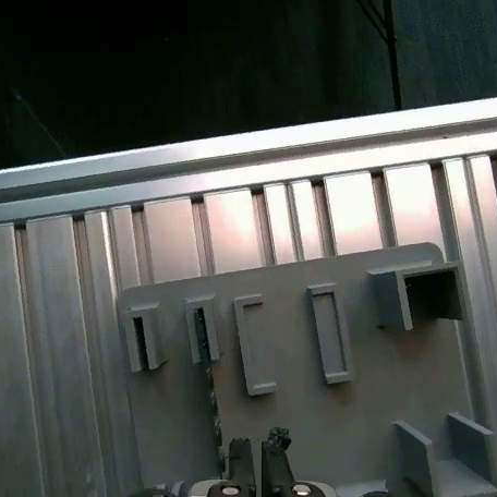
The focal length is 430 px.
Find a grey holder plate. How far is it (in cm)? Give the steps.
Position in the image: (332, 351)
Endpoints: (136, 419), (462, 369)
Size in pixels = sqrt((462 - 136)^2 + (419 - 369)^2) = 330 px
Physical size ≈ 20.7 cm
Distance from the camera = focal length * physical size / size in pixels = 430 * 20.7 / 330 = 27.0 cm
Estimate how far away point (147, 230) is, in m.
0.280
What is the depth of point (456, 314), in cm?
24.1
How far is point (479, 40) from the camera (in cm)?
110.1
